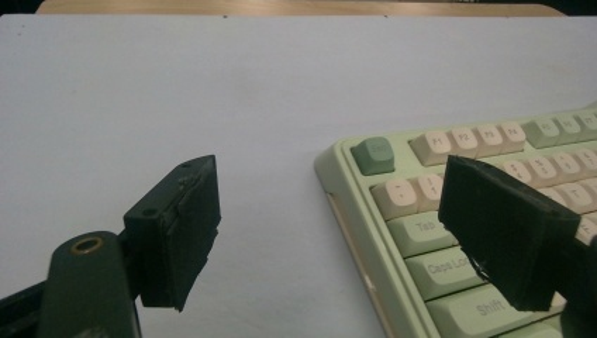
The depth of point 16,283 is 13.0 cm.
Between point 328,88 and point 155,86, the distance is 13.9 cm.
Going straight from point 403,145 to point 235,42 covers 19.9 cm.
